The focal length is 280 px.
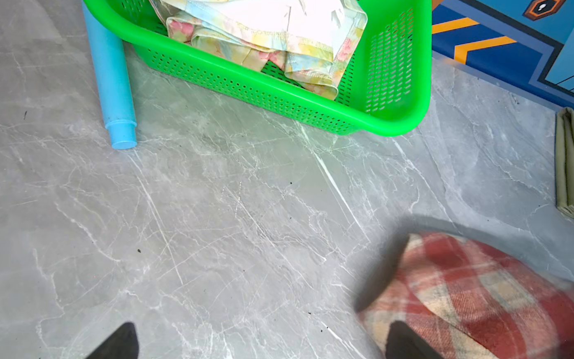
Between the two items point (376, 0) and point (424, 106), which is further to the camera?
point (376, 0)

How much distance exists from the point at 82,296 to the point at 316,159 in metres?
0.296

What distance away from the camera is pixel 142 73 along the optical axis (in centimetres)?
31.9

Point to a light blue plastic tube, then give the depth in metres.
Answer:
[112, 66], 0.278 metres

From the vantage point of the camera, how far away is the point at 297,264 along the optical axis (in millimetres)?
332

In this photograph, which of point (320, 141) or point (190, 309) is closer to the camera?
point (190, 309)

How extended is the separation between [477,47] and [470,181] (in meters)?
0.241

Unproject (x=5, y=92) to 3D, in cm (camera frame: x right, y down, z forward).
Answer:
(-29.3, -8.5, 26.5)

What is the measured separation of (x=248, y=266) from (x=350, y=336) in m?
0.146

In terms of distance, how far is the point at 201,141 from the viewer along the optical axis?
0.326 m

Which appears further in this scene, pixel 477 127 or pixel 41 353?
pixel 477 127

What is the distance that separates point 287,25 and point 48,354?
409mm

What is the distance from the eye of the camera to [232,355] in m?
0.285

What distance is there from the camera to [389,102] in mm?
366

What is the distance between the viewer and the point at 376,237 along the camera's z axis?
0.380 metres

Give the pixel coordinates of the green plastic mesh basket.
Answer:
[405,45]

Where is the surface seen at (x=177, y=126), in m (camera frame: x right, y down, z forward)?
(-0.131, -0.059, 0.320)

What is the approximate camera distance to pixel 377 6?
1.389ft

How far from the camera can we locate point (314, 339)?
31.9 cm
